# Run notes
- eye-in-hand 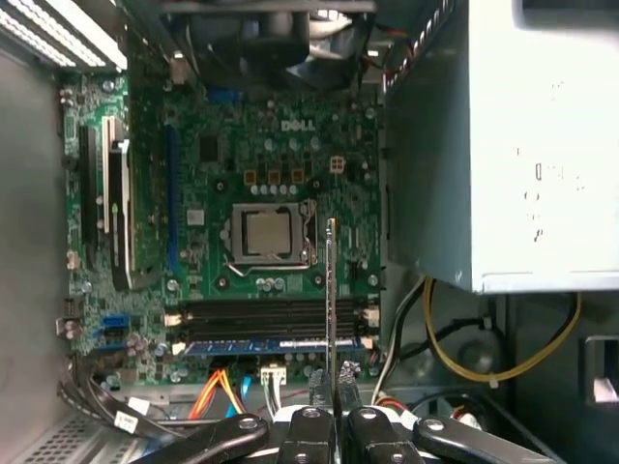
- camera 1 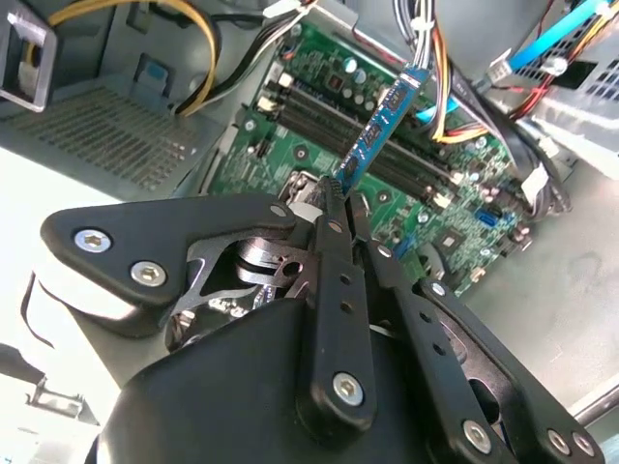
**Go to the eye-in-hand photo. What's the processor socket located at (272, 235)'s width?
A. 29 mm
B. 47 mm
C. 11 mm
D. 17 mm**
B

